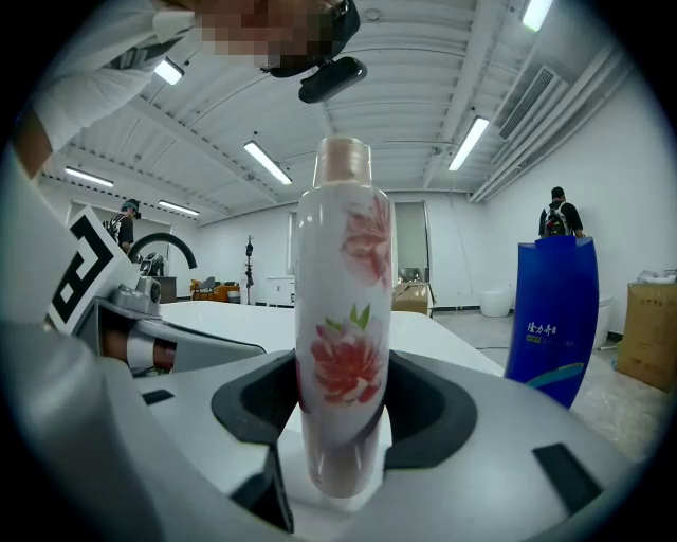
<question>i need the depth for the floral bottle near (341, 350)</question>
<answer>Approximately 0.06 m</answer>
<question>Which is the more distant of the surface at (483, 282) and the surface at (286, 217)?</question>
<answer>The surface at (286, 217)</answer>
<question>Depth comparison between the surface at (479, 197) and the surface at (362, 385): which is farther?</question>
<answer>The surface at (479, 197)</answer>
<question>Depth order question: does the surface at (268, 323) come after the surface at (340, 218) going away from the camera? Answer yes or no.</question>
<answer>Yes</answer>
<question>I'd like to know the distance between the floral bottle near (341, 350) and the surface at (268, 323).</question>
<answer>Approximately 0.68 m</answer>
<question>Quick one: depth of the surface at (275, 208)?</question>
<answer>Approximately 4.06 m</answer>
